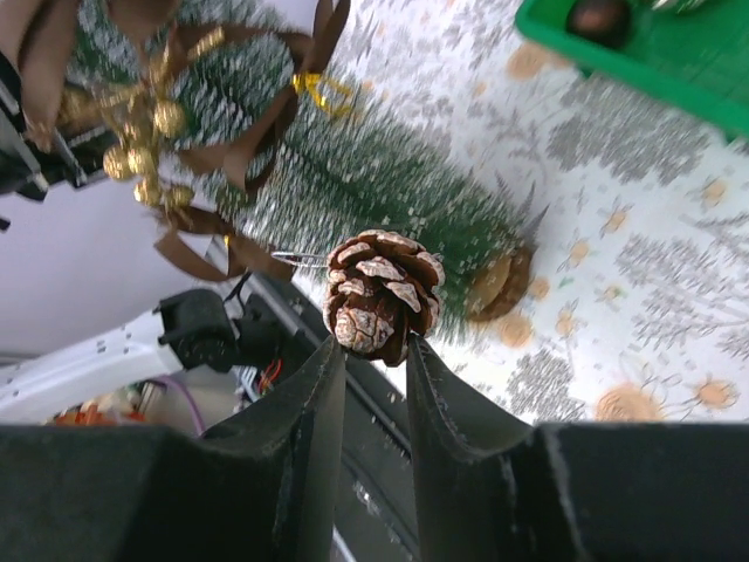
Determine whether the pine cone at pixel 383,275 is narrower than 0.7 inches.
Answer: no
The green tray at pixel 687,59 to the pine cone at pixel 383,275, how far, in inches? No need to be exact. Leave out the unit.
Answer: 13
